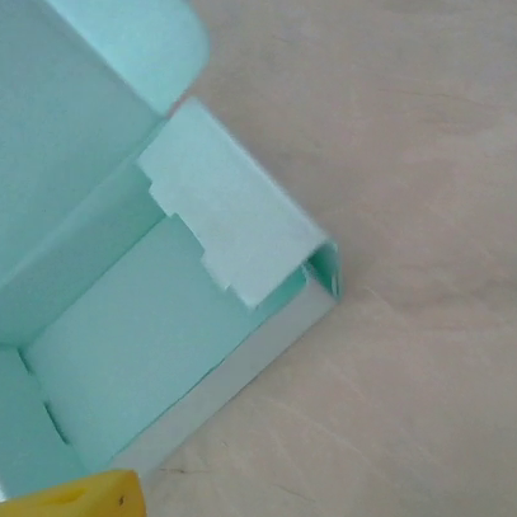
Input: Pulling the lid at (x=47, y=92) toward the side edge of the photo it's farthest from: left or right?
(A) left
(B) right
Output: B
Input: If you stood behind the camera looking the way it points, which hand would be on the side of the lid at (x=47, y=92): right or left?
(A) right
(B) left
Output: B
